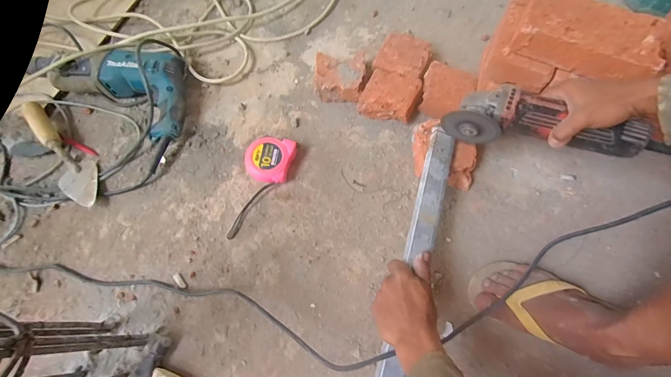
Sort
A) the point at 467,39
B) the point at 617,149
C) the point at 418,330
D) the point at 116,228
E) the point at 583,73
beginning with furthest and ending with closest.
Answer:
the point at 467,39 > the point at 116,228 > the point at 583,73 > the point at 617,149 > the point at 418,330

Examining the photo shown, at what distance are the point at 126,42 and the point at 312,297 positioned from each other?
0.66 metres

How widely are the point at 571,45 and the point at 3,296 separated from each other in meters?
1.00

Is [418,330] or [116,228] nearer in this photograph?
[418,330]

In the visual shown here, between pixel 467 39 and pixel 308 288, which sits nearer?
pixel 308 288

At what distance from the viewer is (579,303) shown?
18.15 inches

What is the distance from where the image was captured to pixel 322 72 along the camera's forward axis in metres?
0.66

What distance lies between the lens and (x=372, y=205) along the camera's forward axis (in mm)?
600

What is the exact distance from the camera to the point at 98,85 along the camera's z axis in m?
0.67

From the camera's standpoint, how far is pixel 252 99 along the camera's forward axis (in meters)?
0.70

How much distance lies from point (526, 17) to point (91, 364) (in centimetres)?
86.4

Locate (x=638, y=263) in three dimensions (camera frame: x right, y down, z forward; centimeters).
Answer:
(50.6, 12.6, 54.3)

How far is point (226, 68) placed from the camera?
2.443 feet

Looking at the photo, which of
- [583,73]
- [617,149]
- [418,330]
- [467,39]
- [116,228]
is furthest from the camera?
[467,39]

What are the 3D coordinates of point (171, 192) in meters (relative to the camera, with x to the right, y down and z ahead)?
(-0.317, 0.007, 0.626)

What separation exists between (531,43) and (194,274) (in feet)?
2.17

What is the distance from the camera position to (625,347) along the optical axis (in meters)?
0.40

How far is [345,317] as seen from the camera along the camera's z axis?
529 millimetres

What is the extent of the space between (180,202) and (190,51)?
37.1 centimetres

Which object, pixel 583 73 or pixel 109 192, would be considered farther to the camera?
pixel 109 192

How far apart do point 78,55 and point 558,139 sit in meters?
0.88

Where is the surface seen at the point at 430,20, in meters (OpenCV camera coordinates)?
(0.224, -0.395, 0.763)

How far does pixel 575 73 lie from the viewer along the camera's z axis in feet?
1.68
